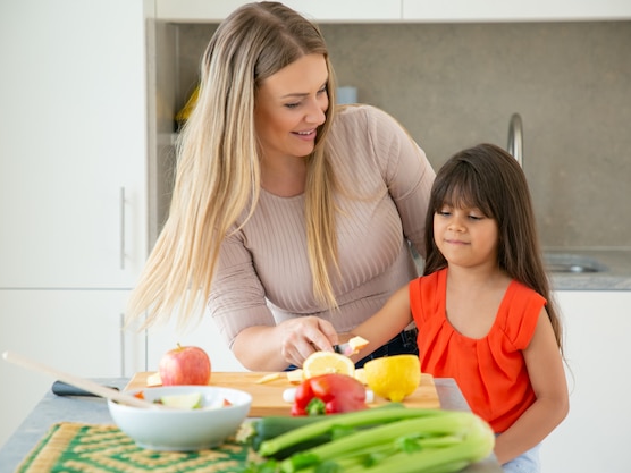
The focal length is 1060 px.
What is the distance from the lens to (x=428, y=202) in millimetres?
2088

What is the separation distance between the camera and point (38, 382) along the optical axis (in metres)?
3.11

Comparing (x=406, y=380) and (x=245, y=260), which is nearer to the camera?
(x=406, y=380)

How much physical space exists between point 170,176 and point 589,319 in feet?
4.22

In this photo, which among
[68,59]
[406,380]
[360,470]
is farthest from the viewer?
[68,59]

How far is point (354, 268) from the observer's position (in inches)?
81.3

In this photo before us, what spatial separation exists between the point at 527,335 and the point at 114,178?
5.14ft

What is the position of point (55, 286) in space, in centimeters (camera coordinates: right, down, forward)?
(-75, 14, 306)

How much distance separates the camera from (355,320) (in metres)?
2.10

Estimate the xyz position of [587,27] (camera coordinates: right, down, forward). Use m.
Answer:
(0.89, -0.69, 3.47)

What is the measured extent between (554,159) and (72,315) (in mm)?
1649

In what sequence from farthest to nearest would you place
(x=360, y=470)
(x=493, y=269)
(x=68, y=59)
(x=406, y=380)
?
(x=68, y=59)
(x=493, y=269)
(x=406, y=380)
(x=360, y=470)

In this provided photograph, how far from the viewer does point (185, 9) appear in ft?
10.3

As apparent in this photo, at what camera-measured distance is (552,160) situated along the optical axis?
3531 mm

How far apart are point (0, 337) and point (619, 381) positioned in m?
1.77

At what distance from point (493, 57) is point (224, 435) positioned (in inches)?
100

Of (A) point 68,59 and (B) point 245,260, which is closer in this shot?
(B) point 245,260

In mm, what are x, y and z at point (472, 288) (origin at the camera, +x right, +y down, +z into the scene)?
(289, 96, 1938)

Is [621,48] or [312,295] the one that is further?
[621,48]

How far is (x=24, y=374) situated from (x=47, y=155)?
65cm

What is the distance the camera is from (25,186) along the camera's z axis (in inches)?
120

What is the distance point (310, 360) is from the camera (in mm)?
1467

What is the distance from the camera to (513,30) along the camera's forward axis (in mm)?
3491
